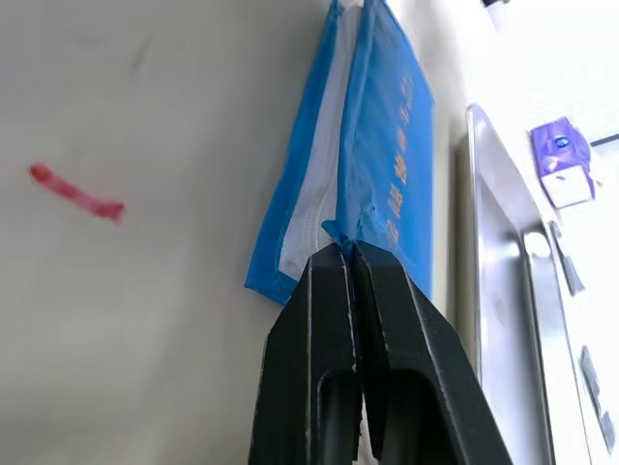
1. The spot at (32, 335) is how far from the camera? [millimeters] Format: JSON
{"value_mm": 68}
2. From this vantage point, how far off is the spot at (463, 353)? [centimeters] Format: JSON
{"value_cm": 6.3}
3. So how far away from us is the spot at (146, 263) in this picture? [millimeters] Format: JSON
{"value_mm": 88}
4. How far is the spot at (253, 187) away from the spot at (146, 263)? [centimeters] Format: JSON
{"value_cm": 4.3}
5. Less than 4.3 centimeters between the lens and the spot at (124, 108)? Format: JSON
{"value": false}
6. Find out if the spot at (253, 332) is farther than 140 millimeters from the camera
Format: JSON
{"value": false}
